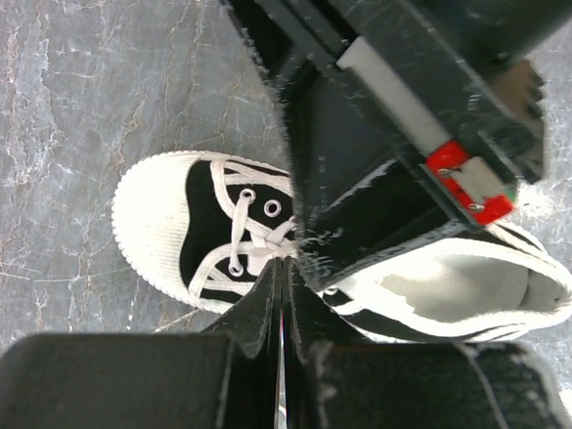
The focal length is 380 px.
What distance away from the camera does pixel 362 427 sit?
1.17 inches

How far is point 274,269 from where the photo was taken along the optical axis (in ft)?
0.44

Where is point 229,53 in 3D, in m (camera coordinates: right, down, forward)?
(-0.037, -0.104, 0.247)

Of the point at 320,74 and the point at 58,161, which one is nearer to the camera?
the point at 320,74

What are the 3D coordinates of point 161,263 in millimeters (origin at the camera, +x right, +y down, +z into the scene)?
(-69, 27, 211)

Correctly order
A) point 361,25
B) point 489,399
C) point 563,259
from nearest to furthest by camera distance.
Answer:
1. point 489,399
2. point 361,25
3. point 563,259

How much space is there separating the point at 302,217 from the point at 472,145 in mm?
75

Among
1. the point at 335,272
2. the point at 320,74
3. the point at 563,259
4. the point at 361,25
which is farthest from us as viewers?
the point at 563,259

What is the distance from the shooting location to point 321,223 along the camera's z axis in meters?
0.14

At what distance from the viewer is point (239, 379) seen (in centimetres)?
4.3

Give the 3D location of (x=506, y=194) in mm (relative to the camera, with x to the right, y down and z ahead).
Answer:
(46, -4, 79)

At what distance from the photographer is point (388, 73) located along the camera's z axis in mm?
82

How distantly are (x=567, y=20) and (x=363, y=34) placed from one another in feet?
0.14

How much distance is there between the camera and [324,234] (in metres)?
0.14

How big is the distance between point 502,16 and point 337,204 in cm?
7.0

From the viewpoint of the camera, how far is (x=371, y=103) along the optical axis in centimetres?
8.6

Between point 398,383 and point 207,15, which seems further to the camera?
point 207,15

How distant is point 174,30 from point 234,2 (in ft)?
0.55

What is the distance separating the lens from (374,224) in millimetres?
126

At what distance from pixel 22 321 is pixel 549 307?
12.15 inches

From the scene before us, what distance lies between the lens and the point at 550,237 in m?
0.24

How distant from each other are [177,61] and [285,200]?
0.13 metres

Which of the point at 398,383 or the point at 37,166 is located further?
the point at 37,166
